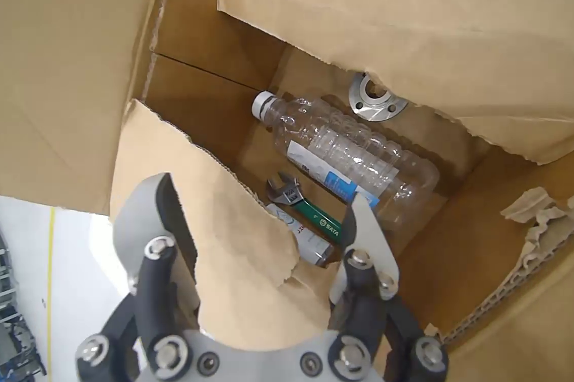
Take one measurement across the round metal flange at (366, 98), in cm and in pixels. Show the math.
True span ≈ 5.1 cm
Edge pixels: (349, 87), (394, 116)
Span in pixels = √((394 − 349)² + (116 − 87)²) = 54 px
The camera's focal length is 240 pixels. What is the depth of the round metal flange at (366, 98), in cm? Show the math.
Depth = focal length × true span / span in pixels = 240 × 5.1 / 54 = 22.7 cm
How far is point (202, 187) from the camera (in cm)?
14.4
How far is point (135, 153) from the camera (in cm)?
17.7
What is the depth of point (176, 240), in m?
0.095
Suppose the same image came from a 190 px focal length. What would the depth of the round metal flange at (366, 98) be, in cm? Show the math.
Depth = focal length × true span / span in pixels = 190 × 5.1 / 54 = 17.9 cm
